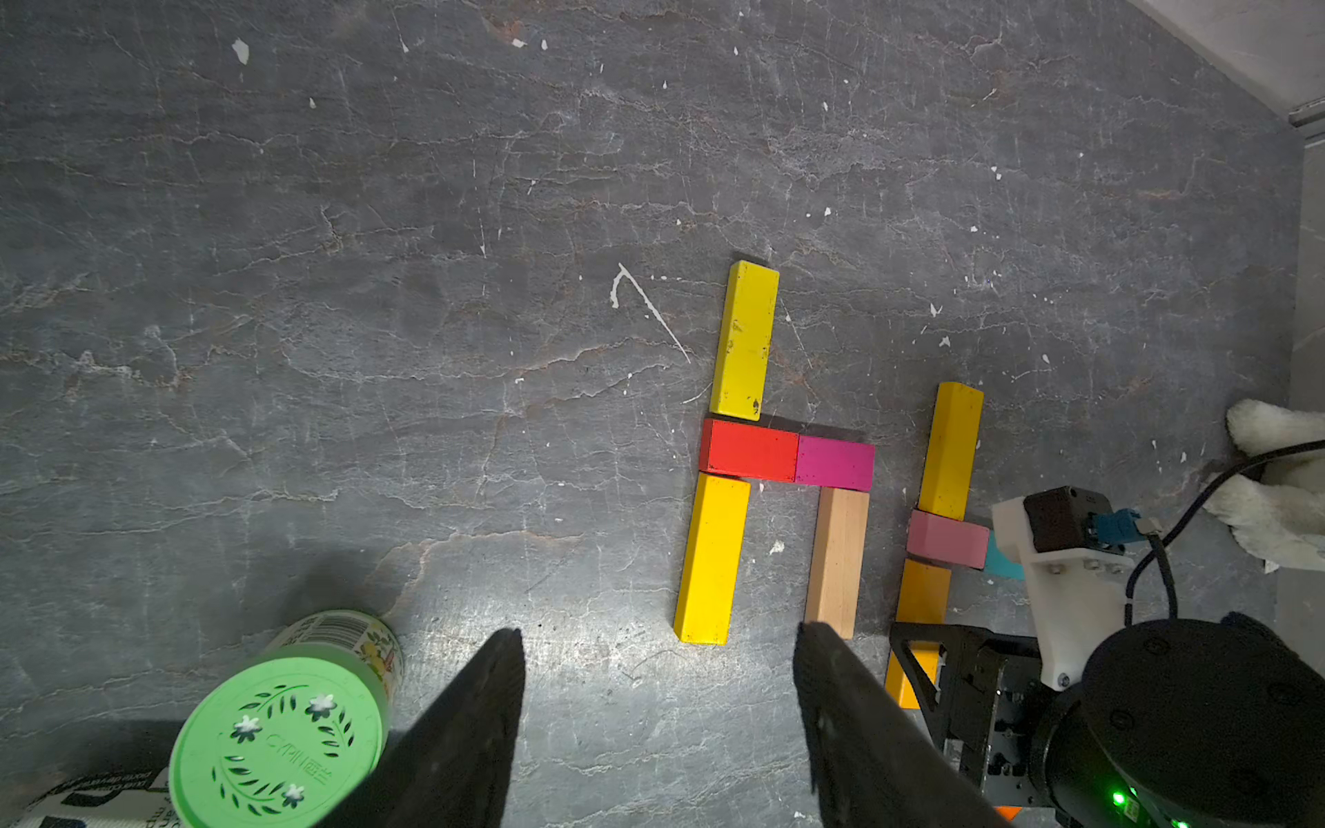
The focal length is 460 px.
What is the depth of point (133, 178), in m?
0.205
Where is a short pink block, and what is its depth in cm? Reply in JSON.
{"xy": [835, 464], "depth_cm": 29.8}
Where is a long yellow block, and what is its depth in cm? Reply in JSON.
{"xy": [701, 625], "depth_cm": 26.7}
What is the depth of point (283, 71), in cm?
22.3
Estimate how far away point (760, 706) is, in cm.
29.3
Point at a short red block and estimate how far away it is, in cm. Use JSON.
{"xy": [742, 450], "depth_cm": 27.7}
